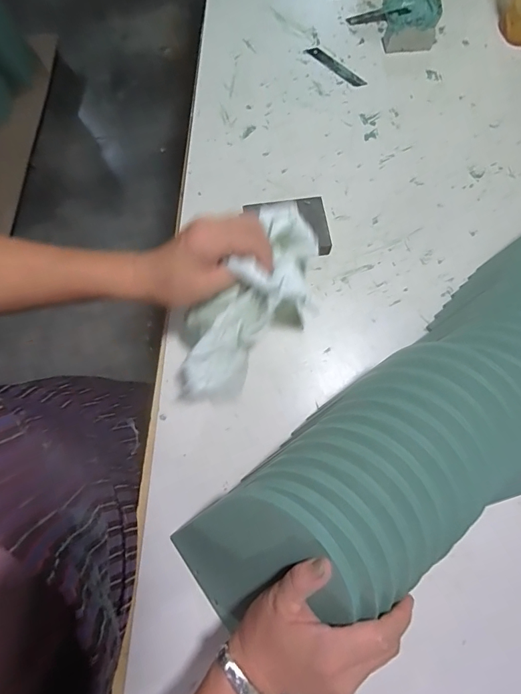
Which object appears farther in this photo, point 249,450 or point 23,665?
point 249,450

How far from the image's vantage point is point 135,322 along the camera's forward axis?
138.0 cm

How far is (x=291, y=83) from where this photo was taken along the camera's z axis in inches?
20.87

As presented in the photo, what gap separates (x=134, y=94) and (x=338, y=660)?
1912mm

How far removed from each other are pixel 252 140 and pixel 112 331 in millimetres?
1023

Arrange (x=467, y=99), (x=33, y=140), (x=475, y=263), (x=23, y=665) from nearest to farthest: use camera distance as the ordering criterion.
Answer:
1. (x=23, y=665)
2. (x=475, y=263)
3. (x=467, y=99)
4. (x=33, y=140)

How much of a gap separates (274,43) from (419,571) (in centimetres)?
67.5

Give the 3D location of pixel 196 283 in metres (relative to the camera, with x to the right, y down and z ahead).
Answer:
(-0.057, -0.058, 0.350)

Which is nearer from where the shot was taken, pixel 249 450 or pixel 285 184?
pixel 249 450

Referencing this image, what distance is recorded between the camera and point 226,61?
0.535 meters

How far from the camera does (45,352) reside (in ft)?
4.405

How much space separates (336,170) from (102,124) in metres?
1.439

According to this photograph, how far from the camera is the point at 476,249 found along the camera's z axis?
47.2 cm

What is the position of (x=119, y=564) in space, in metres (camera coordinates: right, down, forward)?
(-0.123, 0.189, 0.369)

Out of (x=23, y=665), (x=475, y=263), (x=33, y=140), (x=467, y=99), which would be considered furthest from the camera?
(x=33, y=140)

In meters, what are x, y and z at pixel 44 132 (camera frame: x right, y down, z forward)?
(-0.839, -0.842, 1.509)

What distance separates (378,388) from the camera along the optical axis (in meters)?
0.340

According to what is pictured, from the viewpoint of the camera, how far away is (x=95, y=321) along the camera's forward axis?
1.354 meters

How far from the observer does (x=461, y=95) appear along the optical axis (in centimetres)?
51.7

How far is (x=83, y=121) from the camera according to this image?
1.537 meters

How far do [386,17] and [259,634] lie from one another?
0.765 metres

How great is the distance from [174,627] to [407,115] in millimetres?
675
